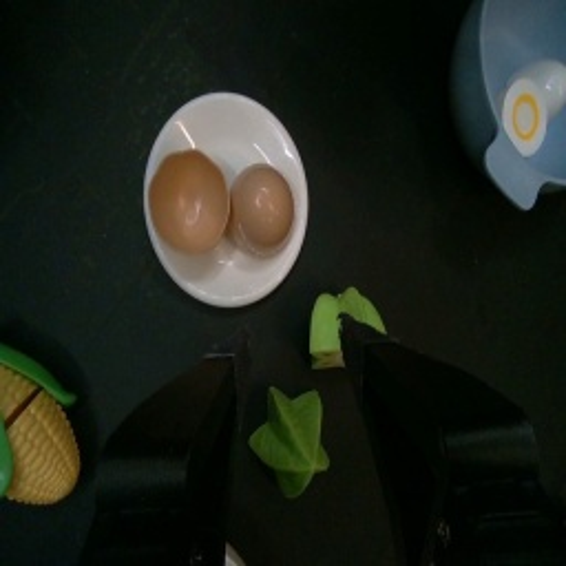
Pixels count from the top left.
> I want to know how far the surface at x=25, y=80 is from the camera.
19.2 centimetres
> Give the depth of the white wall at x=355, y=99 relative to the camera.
Not in the image
> Can you see the table? Return a boolean.
True
